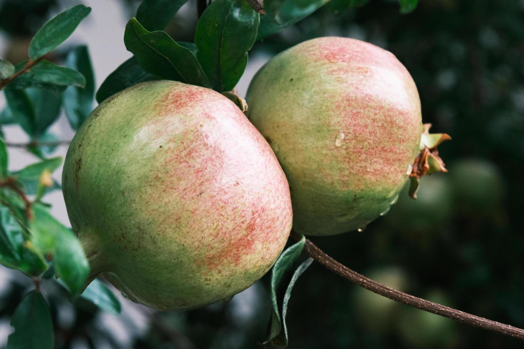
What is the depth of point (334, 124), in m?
0.379
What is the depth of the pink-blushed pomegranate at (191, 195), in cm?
35.3
